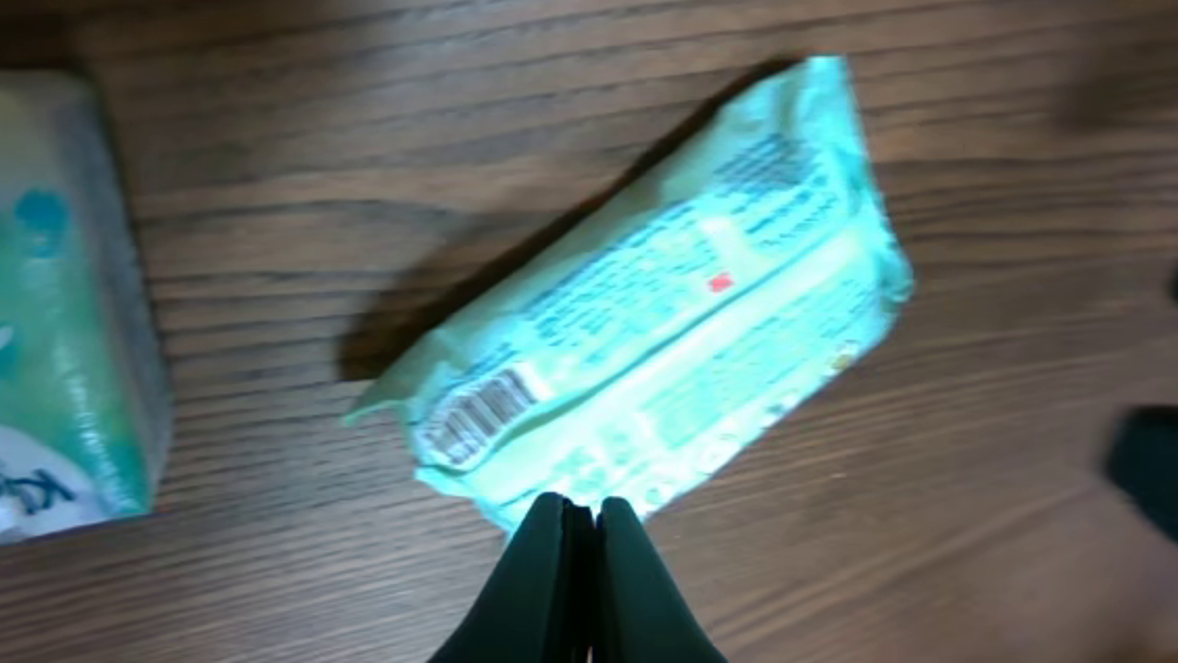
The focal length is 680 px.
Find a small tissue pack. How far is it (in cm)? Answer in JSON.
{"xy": [17, 309], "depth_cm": 9.9}
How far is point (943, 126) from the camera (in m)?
0.177
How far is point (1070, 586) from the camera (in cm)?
32.7
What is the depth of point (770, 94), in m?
0.144
